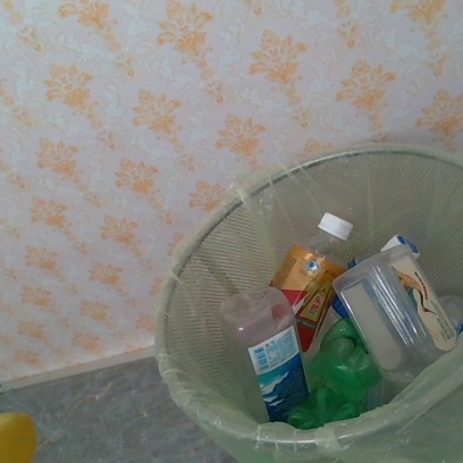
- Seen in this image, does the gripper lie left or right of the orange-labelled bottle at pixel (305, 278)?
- left
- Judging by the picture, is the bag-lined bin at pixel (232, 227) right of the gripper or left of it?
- left
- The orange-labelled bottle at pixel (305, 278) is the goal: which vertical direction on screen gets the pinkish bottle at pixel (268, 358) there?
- up
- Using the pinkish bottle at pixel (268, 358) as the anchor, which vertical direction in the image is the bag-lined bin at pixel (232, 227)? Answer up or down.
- up
